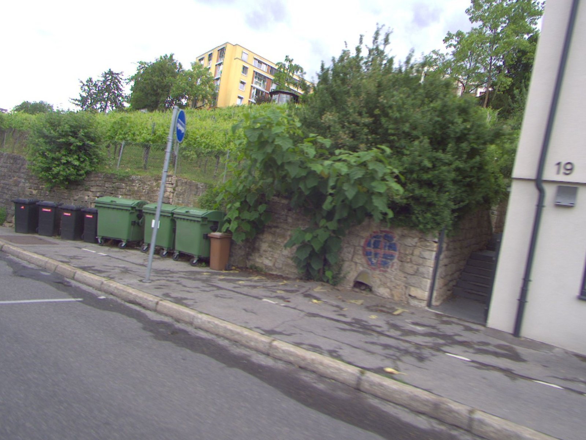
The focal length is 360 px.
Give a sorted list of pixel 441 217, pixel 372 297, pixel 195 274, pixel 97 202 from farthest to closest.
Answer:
pixel 97 202 > pixel 195 274 > pixel 372 297 > pixel 441 217

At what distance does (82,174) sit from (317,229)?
27.8ft

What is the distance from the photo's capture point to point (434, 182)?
696cm

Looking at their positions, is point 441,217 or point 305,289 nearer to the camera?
point 441,217

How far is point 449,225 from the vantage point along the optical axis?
7375mm

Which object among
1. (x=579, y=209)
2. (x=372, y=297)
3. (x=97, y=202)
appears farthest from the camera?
(x=97, y=202)

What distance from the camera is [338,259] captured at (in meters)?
8.38

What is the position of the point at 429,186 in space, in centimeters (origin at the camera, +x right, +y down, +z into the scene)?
(275, -64, 716)

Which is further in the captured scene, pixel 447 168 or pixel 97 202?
pixel 97 202

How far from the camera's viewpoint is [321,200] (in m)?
7.80

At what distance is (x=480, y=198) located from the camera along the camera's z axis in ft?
23.8

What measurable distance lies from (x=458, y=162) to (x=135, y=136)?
1197 cm

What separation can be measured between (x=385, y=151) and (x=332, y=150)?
204 cm

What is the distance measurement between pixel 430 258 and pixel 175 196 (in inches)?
333

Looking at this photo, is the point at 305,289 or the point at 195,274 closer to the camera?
the point at 305,289

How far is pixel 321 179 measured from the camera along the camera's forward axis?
751 cm

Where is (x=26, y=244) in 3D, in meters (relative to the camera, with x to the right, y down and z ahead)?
(-7.24, 0.64, 10.11)

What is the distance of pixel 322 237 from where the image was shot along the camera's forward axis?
7.46 metres

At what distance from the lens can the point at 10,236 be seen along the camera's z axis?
437 inches

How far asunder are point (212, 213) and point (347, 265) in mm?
3710

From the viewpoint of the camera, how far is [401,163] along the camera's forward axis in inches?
286

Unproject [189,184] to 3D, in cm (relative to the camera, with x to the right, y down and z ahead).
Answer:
(-331, -108, 1180)

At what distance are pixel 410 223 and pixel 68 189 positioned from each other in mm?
11398
